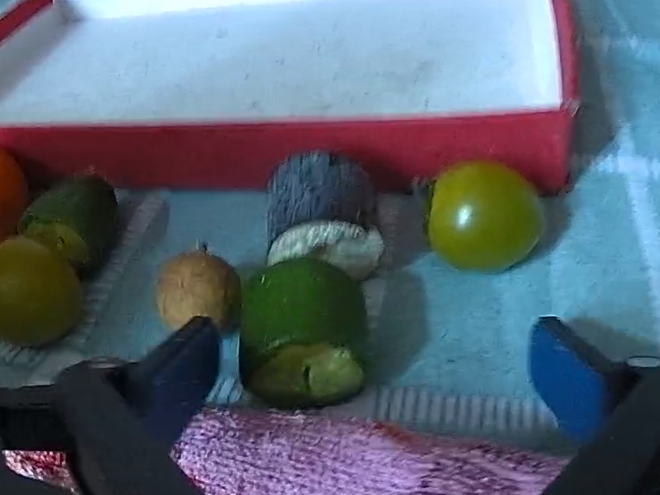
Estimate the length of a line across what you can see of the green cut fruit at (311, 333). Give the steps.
Physical size ≈ 3.1 cm
Opposite edges: (241, 330), (366, 336)
Apparent size = √((366 − 241)² + (336 − 330)²) = 125 px
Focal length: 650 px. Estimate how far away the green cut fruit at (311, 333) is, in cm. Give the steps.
Depth = focal length × physical size / apparent size = 650 × 3.1 / 125 = 16.1 cm
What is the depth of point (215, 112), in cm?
28.0
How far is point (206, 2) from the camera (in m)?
0.38
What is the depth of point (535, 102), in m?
0.26
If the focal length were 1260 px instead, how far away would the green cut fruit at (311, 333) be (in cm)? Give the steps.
Depth = focal length × physical size / apparent size = 1260 × 3.1 / 125 = 31.2 cm
